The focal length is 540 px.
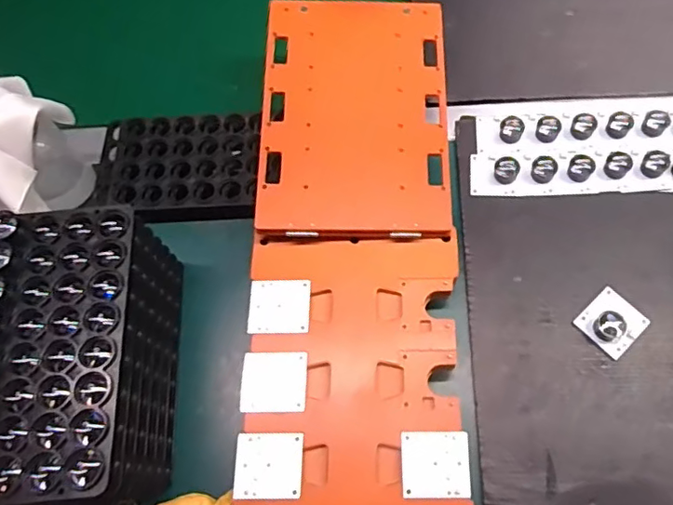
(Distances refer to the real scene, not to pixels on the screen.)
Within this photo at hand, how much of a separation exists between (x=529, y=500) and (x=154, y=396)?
11.34 inches

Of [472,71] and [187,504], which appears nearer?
[187,504]

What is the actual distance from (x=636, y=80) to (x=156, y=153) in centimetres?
46.7

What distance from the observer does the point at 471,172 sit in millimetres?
501

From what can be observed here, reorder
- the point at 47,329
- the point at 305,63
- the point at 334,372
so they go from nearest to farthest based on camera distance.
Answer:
the point at 47,329 → the point at 334,372 → the point at 305,63

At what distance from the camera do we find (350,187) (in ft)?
1.48

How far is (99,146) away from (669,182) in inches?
20.82

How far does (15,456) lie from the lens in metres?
0.34

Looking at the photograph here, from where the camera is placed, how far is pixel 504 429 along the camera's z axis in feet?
1.35

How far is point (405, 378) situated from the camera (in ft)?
1.33

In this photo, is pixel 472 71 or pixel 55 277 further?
pixel 472 71

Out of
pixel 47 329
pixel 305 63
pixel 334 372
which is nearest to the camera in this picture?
pixel 47 329

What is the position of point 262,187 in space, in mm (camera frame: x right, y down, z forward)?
(-59, -53, 450)

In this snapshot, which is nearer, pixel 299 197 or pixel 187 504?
pixel 187 504

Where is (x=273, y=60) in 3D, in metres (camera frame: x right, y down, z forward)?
(-0.055, -0.171, 0.497)

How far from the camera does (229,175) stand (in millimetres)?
509

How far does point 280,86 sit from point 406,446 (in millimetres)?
318

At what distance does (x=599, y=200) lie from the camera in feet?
1.57

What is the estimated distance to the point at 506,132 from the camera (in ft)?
1.65

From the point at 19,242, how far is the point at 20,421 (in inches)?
4.78

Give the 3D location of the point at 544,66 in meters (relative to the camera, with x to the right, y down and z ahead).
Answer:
(0.209, -0.187, 0.538)

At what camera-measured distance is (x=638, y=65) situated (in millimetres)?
526

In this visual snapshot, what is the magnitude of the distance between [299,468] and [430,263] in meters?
0.18
